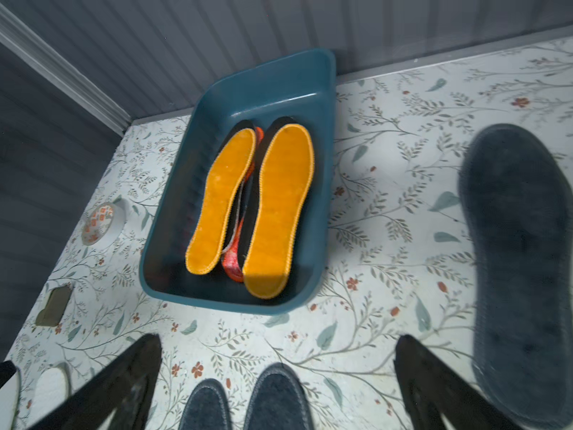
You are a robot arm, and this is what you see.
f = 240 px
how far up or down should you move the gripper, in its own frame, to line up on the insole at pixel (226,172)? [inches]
down 1.1 inches
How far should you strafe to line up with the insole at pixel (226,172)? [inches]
left 3.3 inches
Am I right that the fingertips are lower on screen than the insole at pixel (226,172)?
yes
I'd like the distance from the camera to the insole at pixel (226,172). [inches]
14.7 inches
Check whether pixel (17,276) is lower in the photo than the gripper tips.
no
